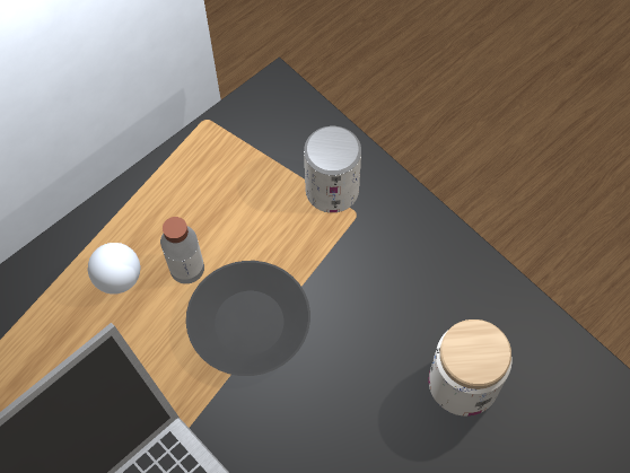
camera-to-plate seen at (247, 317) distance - 1.24 metres
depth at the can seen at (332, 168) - 1.22 metres
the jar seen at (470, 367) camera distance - 1.09 metres
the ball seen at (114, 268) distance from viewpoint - 1.21 metres
